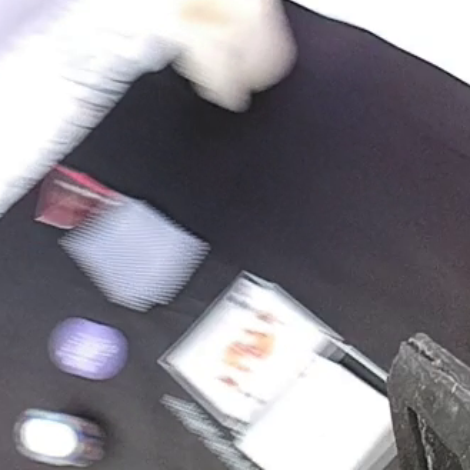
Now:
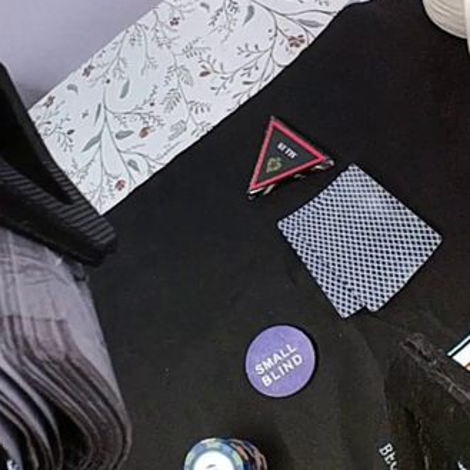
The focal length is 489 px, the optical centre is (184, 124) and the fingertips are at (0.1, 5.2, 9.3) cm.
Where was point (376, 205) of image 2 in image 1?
[159, 227]
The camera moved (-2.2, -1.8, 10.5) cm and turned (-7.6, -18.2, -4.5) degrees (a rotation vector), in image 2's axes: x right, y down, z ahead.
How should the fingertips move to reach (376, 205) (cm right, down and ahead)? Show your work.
Same point in image 1: (159, 227)
Lens distortion: too large to triangulate
Depth by eye ≈ 29.9 cm
Right of the camera ≈ 12.5 cm
Down from the camera ≈ 5.2 cm
Offset = (right, down, depth) − fingertips = (12.5, 5.2, 29.9) − (0.1, 5.2, 9.3) = (12.4, 0.0, 20.6) cm
Between the fingers? no
